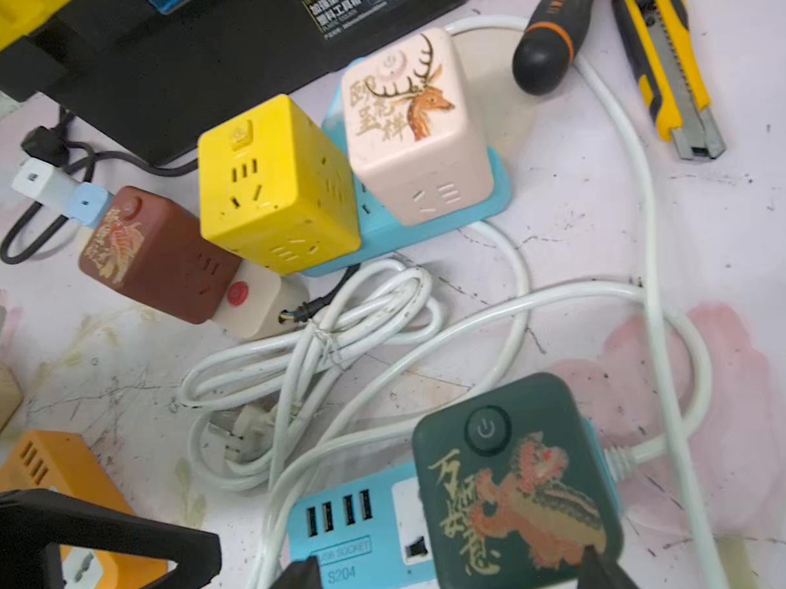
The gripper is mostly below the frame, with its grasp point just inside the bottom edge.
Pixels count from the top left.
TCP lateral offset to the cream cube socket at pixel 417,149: Left by 13 mm
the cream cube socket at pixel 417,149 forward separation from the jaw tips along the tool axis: 138 mm
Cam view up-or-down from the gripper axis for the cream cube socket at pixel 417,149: Up
